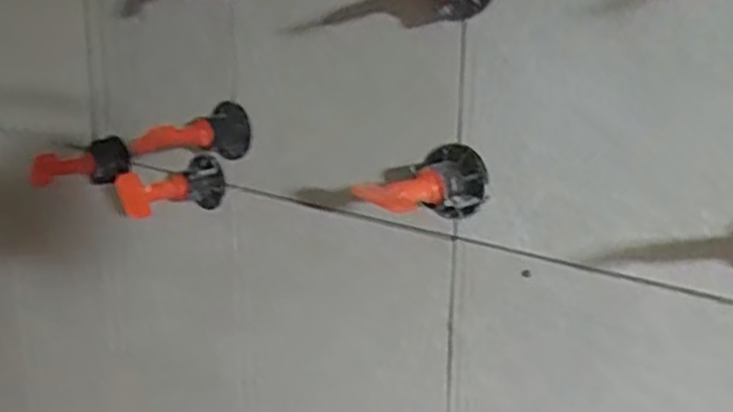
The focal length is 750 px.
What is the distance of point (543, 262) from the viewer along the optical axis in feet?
0.98

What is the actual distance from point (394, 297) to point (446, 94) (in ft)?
0.34

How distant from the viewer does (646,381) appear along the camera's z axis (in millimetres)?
278

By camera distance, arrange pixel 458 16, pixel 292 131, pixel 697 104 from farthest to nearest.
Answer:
pixel 292 131 → pixel 458 16 → pixel 697 104

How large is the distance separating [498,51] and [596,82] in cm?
4.4

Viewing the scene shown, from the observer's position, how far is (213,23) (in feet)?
1.46

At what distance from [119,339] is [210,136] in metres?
0.22

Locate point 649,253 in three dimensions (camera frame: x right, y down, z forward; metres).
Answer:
(0.102, 0.017, 0.271)

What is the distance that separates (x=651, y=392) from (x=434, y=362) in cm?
10.6

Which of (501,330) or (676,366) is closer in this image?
(676,366)

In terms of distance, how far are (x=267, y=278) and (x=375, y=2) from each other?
0.575ft

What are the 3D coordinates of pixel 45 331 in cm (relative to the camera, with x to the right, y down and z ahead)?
(-27.3, 10.6, 63.6)

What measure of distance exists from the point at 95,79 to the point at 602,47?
400 mm

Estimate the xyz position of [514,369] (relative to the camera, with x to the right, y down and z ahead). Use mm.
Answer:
(63, 70, 318)

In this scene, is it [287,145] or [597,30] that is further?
[287,145]

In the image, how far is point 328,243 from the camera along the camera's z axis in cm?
38.5

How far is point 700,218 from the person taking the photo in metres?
0.26

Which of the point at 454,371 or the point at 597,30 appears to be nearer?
the point at 597,30

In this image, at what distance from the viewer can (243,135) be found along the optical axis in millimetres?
407

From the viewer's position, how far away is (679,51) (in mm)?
254

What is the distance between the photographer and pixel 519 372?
1.040 feet

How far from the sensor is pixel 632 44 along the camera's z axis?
264 mm

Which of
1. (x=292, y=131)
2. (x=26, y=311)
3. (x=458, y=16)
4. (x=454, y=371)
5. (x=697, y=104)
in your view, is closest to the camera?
(x=697, y=104)
